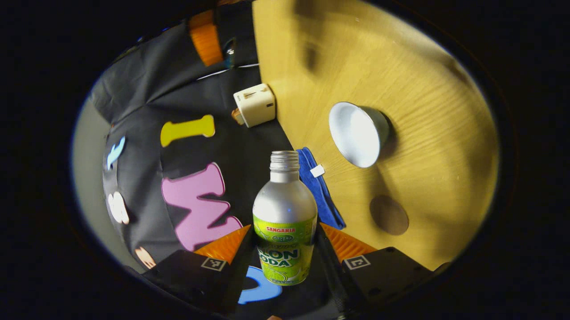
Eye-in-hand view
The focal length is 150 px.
real distance the spot at pixel (334, 231) to the spot at pixel (291, 212) (inches) ... 2
viewer distance to the spot at pixel (283, 107) (inches) ... 19
distance from camera to the spot at pixel (302, 214) (inches) ... 4
